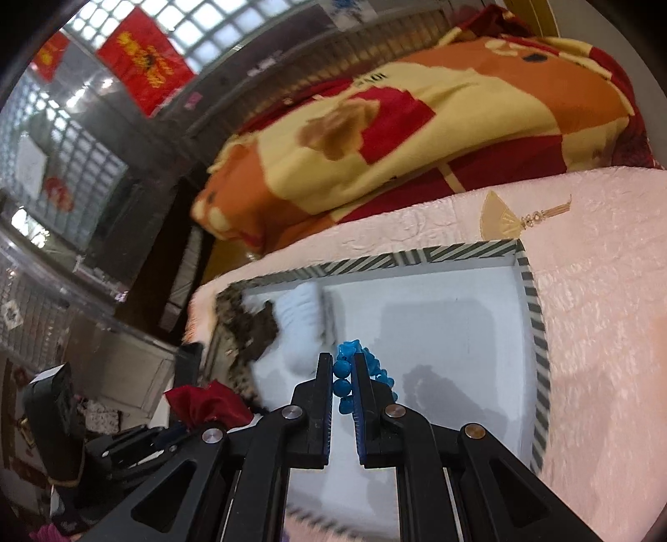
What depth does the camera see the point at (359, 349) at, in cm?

13.3cm

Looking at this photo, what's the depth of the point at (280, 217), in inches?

11.2in

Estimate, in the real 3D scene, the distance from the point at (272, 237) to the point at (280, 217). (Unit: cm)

4.2cm

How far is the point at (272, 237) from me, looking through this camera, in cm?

31.9cm

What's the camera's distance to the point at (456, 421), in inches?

6.2in

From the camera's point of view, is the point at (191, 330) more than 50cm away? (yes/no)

no

